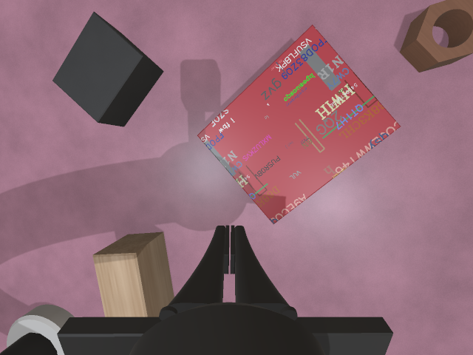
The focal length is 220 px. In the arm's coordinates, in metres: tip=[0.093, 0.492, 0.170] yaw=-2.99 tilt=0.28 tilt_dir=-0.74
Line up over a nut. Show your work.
Nut: at (454, 27)
Spot straight below the gripper: (244, 203)
Error right in the picture ≈ 0.152 m
Error up in the picture ≈ 0.142 m
Picture right, in the arm's axes = (cos(yaw), sin(yaw)) = (cos(-2.99), sin(-2.99)) = (-0.989, -0.151)
Picture up, in the arm's axes = (-sin(yaw), cos(yaw)) = (0.151, -0.989)
Move = error right × picture right + error up × picture up = 0.152 × (-0.989, -0.151) + 0.142 × (0.151, -0.989) = (-0.129, -0.163) m
Goal = tip + move = (0.093, 0.492) + (-0.129, -0.163) = (-0.036, 0.329) m
Distance to move = √((-0.129)² + (-0.163)²) = 0.208 m
Already lined up (within 0.02 m)? 0.208 ≥ 0.02, so no
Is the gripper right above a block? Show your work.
Block: at (134, 276)
Spot straight below the gripper: (244, 203)
Error right in the picture ≈ -0.083 m
Error up in the picture ≈ -0.054 m
Picture right, in the arm's axes = (cos(yaw), sin(yaw)) = (cos(-2.99), sin(-2.99)) = (-0.989, -0.151)
Picture up, in the arm's axes = (-sin(yaw), cos(yaw)) = (0.151, -0.989)
Move = error right × picture right + error up × picture up = -0.083 × (-0.989, -0.151) + (-0.054) × (0.151, -0.989) = (0.074, 0.066) m
Goal = tip + move = (0.093, 0.492) + (0.074, 0.066) = (0.167, 0.558) m
Distance to move = √(0.074² + 0.066²) = 0.099 m
Lined up (within 0.02 m)? 0.099 ≥ 0.02, so no
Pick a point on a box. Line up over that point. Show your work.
Box: at (297, 126)
Spot straight below the gripper: (244, 203)
Error right in the picture ≈ 0.041 m
Error up in the picture ≈ 0.067 m
Picture right, in the arm's axes = (cos(yaw), sin(yaw)) = (cos(-2.99), sin(-2.99)) = (-0.989, -0.151)
Picture up, in the arm's axes = (-sin(yaw), cos(yaw)) = (0.151, -0.989)
Move = error right × picture right + error up × picture up = 0.041 × (-0.989, -0.151) + 0.067 × (0.151, -0.989) = (-0.030, -0.072) m
Goal = tip + move = (0.093, 0.492) + (-0.030, -0.072) = (0.063, 0.420) m
Distance to move = √((-0.030)² + (-0.072)²) = 0.078 m
Already lined up (within 0.02 m)? 0.078 ≥ 0.02, so no
